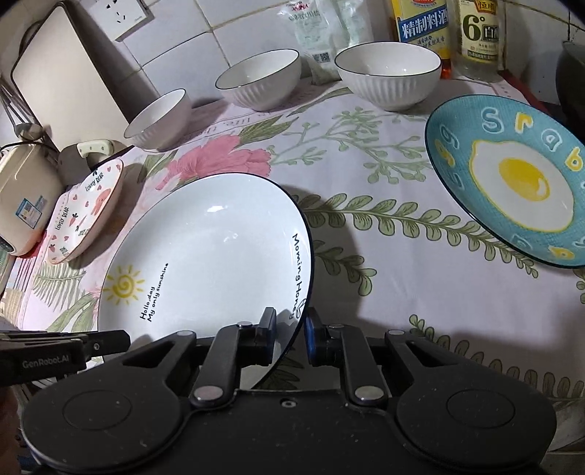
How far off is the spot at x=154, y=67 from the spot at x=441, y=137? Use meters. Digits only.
0.451

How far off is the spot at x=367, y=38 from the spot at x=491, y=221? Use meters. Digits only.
0.282

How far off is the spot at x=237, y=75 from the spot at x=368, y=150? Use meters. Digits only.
0.243

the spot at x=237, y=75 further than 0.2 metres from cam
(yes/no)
Yes

